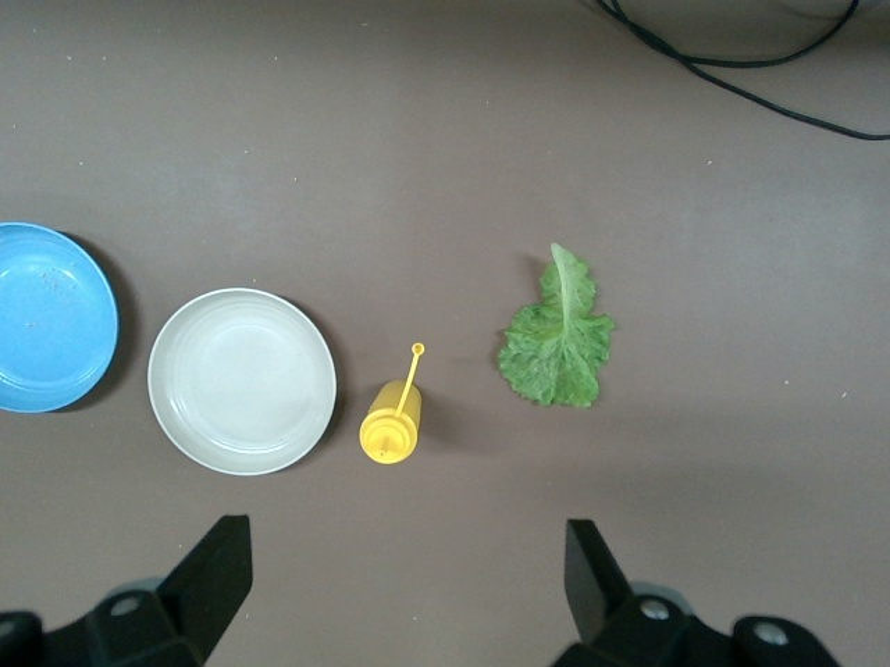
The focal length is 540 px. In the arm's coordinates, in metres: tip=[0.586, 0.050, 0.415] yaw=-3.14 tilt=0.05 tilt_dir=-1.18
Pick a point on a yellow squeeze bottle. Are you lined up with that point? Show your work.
Yellow squeeze bottle: pixel (387, 434)
Where the gripper would land: (442, 363)
Offset right in the image ≈ -0.041 m
Offset up in the image ≈ -0.038 m
Image right, in the arm's axes = (cos(yaw), sin(yaw)) = (cos(-3.14), sin(-3.14)) = (-1.000, -0.002)
Image up, in the arm's axes = (-sin(yaw), cos(yaw)) = (0.002, -1.000)
Move = offset right * image right + offset up * image up = -0.041 * (-1.000, -0.002) + (-0.038) * (0.002, -1.000) = (0.041, 0.038) m
Goal = tip + move = (0.586, 0.050) + (0.041, 0.038) = (0.627, 0.088) m
Distance to move = sqrt(0.041^2 + 0.038^2) = 0.056 m
Lined up (within 0.02 m)? 0.056 >= 0.02, so no
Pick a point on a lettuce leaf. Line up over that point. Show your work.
Lettuce leaf: pixel (551, 357)
Where the gripper would land: (442, 363)
Offset right in the image ≈ 0.114 m
Offset up in the image ≈ 0.008 m
Image right, in the arm's axes = (cos(yaw), sin(yaw)) = (cos(-3.14), sin(-3.14)) = (-1.000, -0.002)
Image up, in the arm's axes = (-sin(yaw), cos(yaw)) = (0.002, -1.000)
Move = offset right * image right + offset up * image up = 0.114 * (-1.000, -0.002) + 0.008 * (0.002, -1.000) = (-0.114, -0.008) m
Goal = tip + move = (0.586, 0.050) + (-0.114, -0.008) = (0.472, 0.042) m
Distance to move = sqrt((-0.114)^2 + (-0.008)^2) = 0.114 m
Lined up already (within 0.02 m)? 0.114 >= 0.02, so no
